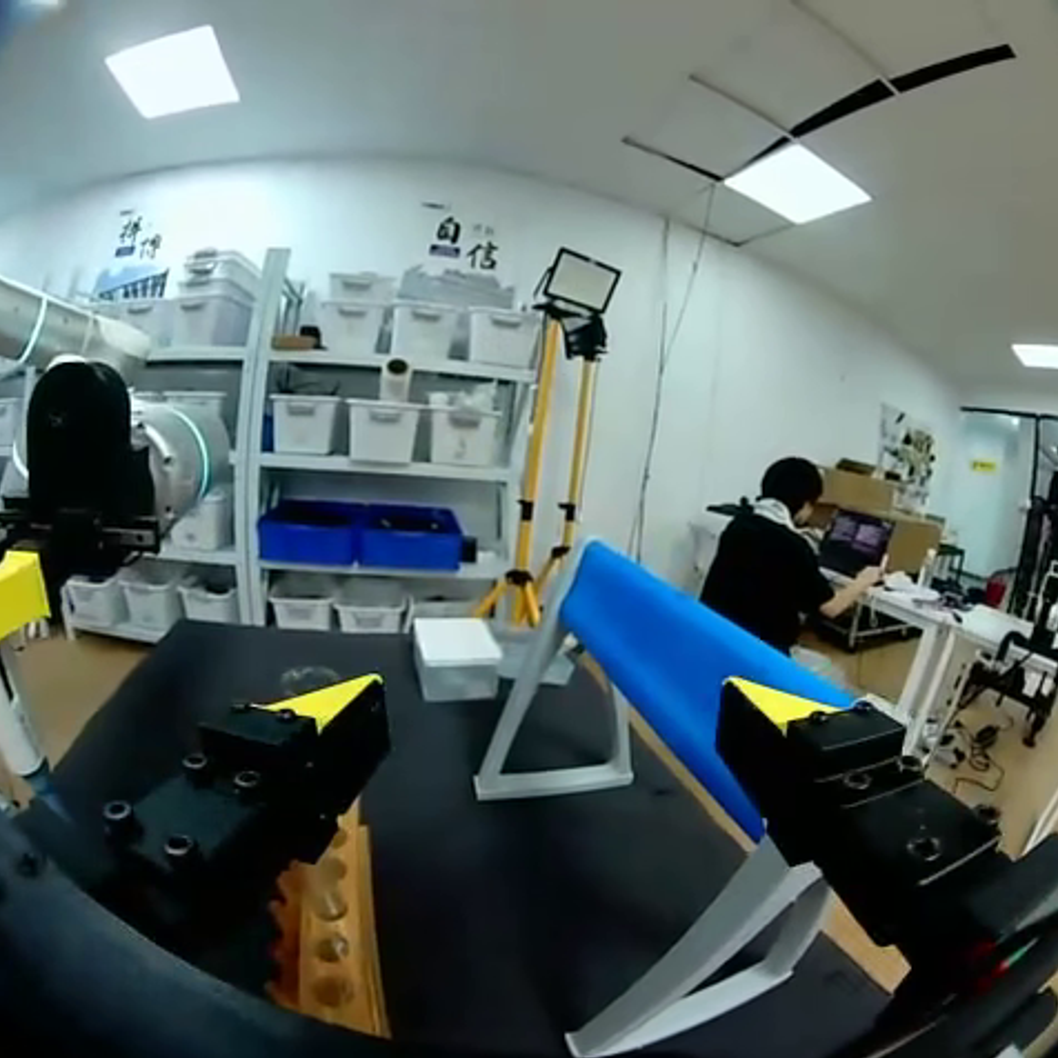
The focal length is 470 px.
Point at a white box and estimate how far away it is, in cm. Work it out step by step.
Position in the image: (454, 650)
Edges: (416, 660), (501, 660)
Size in pixels = 501 - 416 = 85 px
True size: about 10.8 cm
Distance = focal length * true size / size in pixels = 470 * 10.8 / 85 = 59.7 cm
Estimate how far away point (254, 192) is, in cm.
168.1
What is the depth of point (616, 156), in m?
1.87
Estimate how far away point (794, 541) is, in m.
1.43
